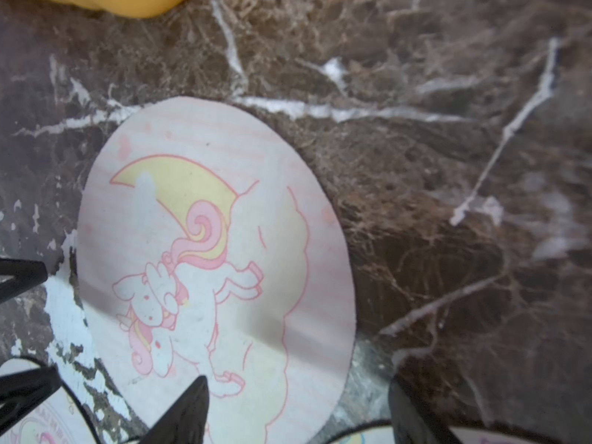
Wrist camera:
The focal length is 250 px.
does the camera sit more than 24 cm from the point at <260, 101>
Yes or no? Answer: no
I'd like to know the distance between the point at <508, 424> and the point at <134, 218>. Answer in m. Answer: 0.187 m
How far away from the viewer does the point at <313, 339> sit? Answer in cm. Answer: 10.9 cm
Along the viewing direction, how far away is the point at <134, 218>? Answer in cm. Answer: 14.2 cm
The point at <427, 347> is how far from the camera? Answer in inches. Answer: 3.6 in
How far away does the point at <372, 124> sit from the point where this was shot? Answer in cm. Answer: 9.1 cm
